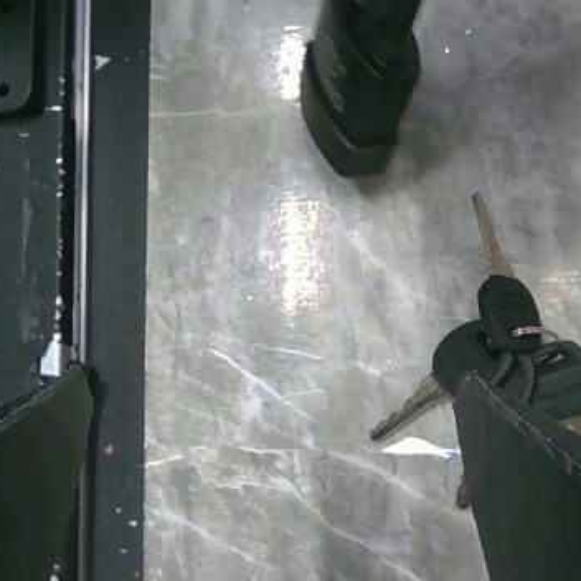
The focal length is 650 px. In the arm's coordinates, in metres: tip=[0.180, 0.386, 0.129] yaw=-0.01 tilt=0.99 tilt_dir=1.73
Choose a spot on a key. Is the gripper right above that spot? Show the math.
Key: at (505, 301)
Going straight down, the gripper lands at: (352, 386)
Offset right in the picture ≈ 0.058 m
Offset up in the picture ≈ 0.031 m
Picture right, in the arm's axes = (cos(yaw), sin(yaw)) = (cos(-0.01), sin(-0.01)) = (1.000, -0.010)
Picture up, in the arm's axes = (-sin(yaw), cos(yaw)) = (0.010, 1.000)
Move = offset right × picture right + offset up × picture up = 0.058 × (1.000, -0.010) + 0.031 × (0.010, 1.000) = (0.058, 0.030) m
New position = tip + move = (0.180, 0.386) + (0.058, 0.030) = (0.238, 0.416) m
Length of the move = √(0.058² + 0.030²) = 0.065 m
Lined up (within 0.02 m)? 0.065 ≥ 0.02, so no
